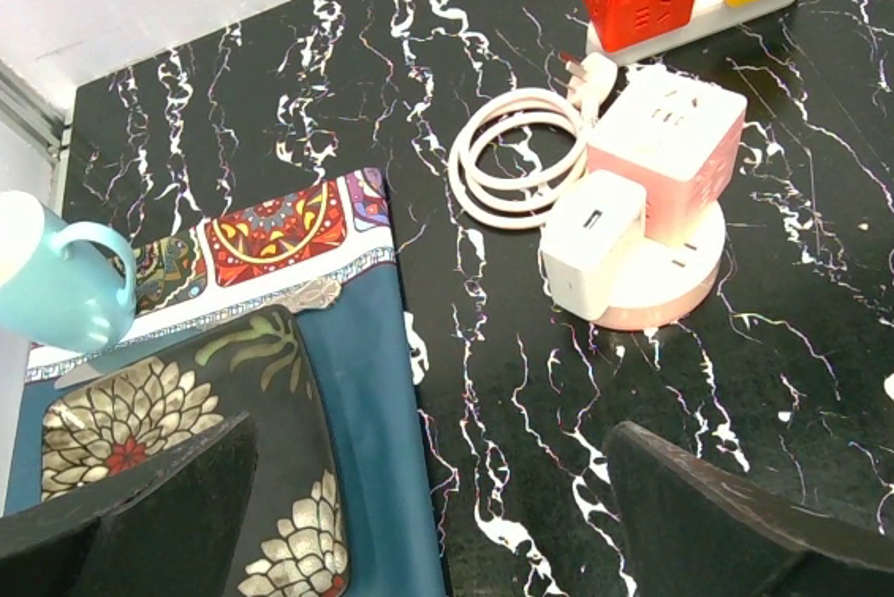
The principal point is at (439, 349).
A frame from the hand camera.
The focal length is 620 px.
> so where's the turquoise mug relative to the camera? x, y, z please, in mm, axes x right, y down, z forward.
(-253, -46, 367)
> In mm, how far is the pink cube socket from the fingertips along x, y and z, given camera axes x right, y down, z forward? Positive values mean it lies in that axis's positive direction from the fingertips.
(115, -128, 155)
